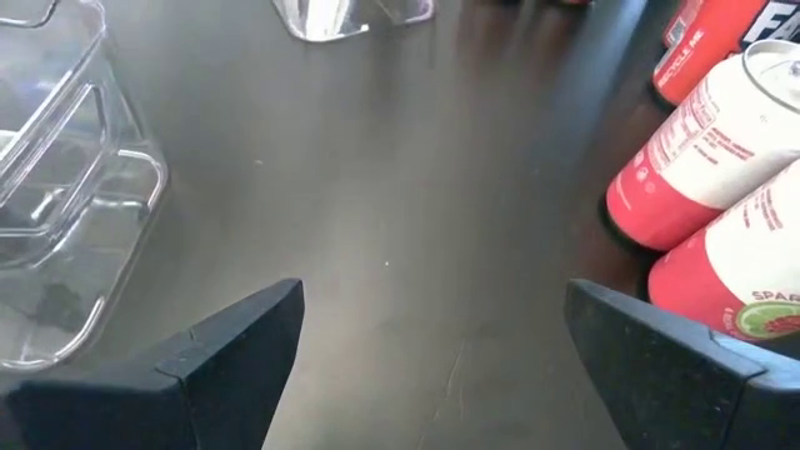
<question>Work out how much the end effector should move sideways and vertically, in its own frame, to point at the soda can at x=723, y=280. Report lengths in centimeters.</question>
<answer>You'd move 14.8 cm right and 3.6 cm down.</answer>
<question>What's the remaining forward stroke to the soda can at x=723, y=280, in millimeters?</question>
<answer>83 mm ahead.</answer>
